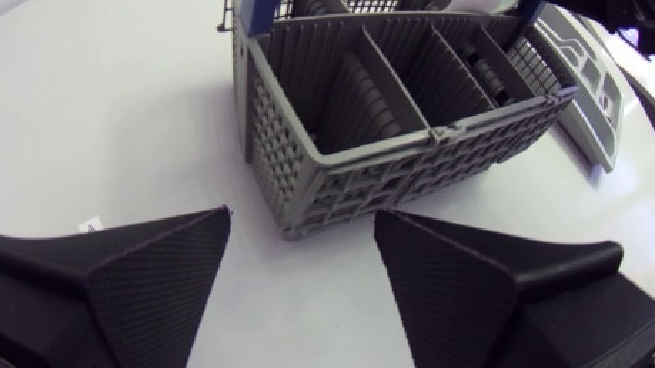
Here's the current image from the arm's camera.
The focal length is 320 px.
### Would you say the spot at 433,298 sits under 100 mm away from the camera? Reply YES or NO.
YES

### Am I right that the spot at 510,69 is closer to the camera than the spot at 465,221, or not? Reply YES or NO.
YES

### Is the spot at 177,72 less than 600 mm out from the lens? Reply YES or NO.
YES

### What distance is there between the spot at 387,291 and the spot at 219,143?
approx. 162 mm

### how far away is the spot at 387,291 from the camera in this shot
approx. 213 mm

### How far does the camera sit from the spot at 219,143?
approx. 231 mm

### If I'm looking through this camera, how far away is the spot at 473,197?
approx. 262 mm

